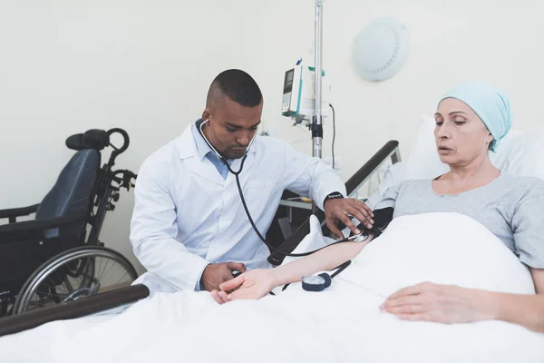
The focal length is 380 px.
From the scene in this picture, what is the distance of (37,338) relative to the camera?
0.80m

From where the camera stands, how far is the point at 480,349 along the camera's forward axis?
67cm

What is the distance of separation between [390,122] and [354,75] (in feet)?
1.31

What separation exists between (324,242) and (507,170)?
2.16 ft

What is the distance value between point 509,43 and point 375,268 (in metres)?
1.55

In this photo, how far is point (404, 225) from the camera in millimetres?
996

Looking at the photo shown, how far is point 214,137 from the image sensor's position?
4.55 feet

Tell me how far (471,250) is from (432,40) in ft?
5.20

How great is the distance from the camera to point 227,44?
328 cm

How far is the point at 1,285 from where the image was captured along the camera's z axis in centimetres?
167

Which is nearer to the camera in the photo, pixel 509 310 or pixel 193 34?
pixel 509 310

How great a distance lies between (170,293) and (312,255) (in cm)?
46

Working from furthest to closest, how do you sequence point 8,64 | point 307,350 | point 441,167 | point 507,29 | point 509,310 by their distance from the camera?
point 8,64
point 507,29
point 441,167
point 509,310
point 307,350

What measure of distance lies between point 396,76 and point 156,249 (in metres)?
1.70

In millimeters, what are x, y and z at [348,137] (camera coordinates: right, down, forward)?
(503, -289, 2525)

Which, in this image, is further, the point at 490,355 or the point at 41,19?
the point at 41,19

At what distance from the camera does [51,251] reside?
1810 millimetres

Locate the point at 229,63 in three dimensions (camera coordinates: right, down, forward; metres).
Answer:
(-0.36, -1.02, 3.30)

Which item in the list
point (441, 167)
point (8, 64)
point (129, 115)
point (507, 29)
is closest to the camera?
point (441, 167)

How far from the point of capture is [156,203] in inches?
53.4

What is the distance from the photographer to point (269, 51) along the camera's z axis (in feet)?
10.2

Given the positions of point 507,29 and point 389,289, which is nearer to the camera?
point 389,289

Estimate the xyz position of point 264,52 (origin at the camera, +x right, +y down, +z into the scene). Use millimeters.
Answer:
(-63, -1058, 3148)
